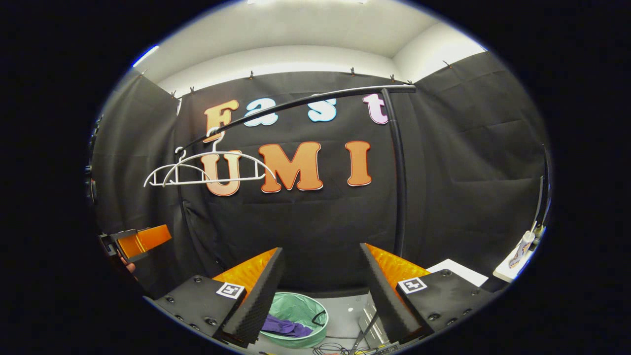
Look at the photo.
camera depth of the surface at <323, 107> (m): 1.03
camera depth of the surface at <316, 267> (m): 1.01
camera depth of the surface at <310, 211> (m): 1.00
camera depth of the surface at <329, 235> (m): 1.01
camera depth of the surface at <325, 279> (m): 1.02
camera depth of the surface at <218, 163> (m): 0.94
